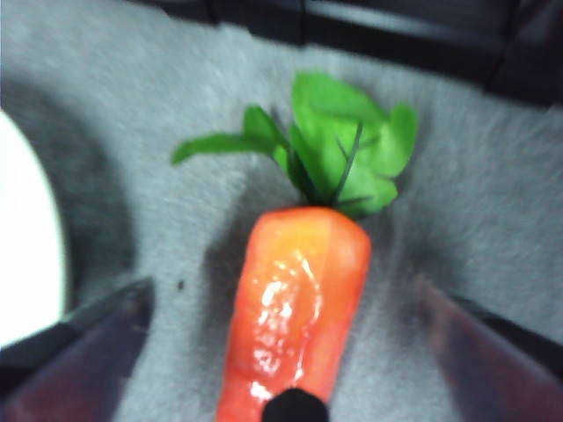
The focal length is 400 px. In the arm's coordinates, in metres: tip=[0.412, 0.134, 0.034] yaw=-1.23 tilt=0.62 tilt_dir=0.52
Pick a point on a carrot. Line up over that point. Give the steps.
Carrot: pixel (295, 308)
Going straight down, the gripper lands at: (288, 286)
Offset right in the image ≈ 0.005 m
Offset up in the image ≈ -0.008 m
Image right, in the arm's axes = (cos(yaw), sin(yaw)) = (cos(-1.23), sin(-1.23)) = (0.334, -0.942)
Image up, in the arm's axes = (-sin(yaw), cos(yaw)) = (0.942, 0.334)
Move = offset right × image right + offset up × image up = 0.005 × (0.334, -0.942) + (-0.008) × (0.942, 0.334) = (-0.006, -0.007) m
Target = tip + move = (0.412, 0.134) + (-0.006, -0.007) = (0.406, 0.127) m
Distance to move = √((-0.006)² + (-0.007)²) = 0.009 m
Lined up to begin with (within 0.02 m)? 0.009 < 0.02, so yes
